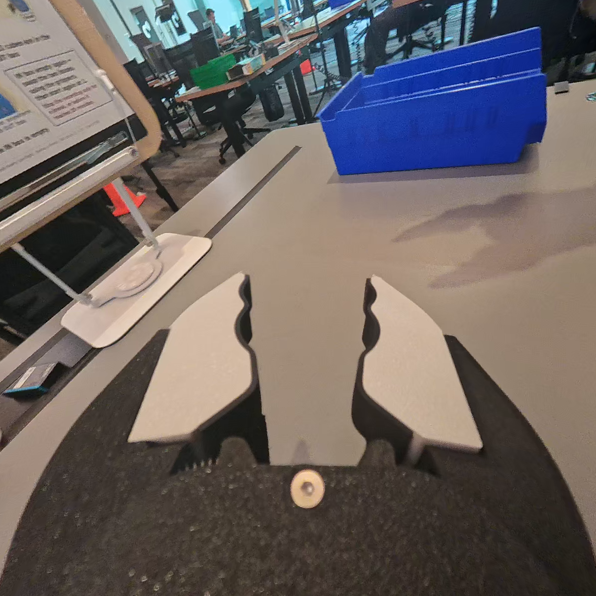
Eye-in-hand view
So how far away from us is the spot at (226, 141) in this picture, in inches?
124.6 inches
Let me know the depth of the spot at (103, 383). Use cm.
33.3 centimetres
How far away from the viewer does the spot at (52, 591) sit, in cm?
4.0 centimetres
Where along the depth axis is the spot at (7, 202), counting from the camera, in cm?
29.7 centimetres
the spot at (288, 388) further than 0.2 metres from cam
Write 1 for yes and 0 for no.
1
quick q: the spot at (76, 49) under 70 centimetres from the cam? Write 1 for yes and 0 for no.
1
